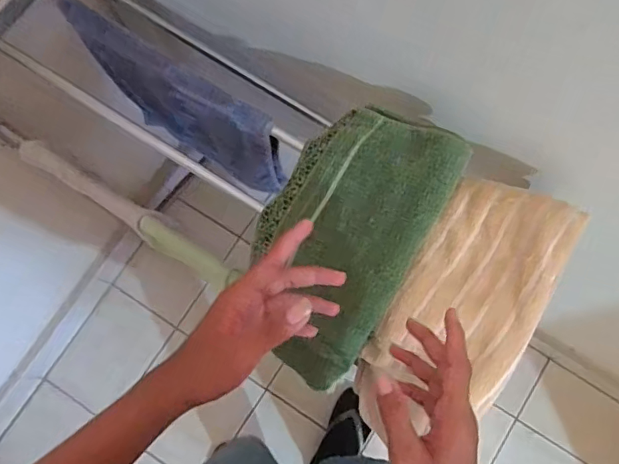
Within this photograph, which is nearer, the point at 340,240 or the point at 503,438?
the point at 340,240

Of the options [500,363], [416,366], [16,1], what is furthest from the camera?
[16,1]

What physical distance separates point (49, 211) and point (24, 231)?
0.06m

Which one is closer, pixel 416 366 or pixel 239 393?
pixel 416 366

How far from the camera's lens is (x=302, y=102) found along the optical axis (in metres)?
0.93

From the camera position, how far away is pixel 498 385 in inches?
20.74

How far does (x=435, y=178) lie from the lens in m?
0.58

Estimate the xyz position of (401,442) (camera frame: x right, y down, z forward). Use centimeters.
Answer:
(7.0, 15.8, 37.9)

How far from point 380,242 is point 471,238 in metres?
0.11

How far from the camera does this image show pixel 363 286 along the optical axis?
0.59 meters

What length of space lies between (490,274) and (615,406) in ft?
3.21

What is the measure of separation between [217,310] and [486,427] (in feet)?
3.73

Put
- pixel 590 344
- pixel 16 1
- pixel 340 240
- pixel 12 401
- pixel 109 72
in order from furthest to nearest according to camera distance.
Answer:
pixel 12 401 → pixel 590 344 → pixel 109 72 → pixel 16 1 → pixel 340 240

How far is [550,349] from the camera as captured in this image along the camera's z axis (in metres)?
1.27

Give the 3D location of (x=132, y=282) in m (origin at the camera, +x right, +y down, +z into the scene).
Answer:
(-0.492, 0.142, 1.478)

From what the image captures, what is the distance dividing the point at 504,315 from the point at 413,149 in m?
0.21

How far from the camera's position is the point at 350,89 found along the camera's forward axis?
0.85 metres

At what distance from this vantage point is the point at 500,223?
58.7cm

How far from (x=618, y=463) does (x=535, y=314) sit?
101.8 centimetres

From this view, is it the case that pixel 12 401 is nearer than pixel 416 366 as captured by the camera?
No

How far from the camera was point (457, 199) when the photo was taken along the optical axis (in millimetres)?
606

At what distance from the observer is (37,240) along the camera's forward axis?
1.10 meters

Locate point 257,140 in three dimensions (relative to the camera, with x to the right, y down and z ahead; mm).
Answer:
(-69, -125, 716)
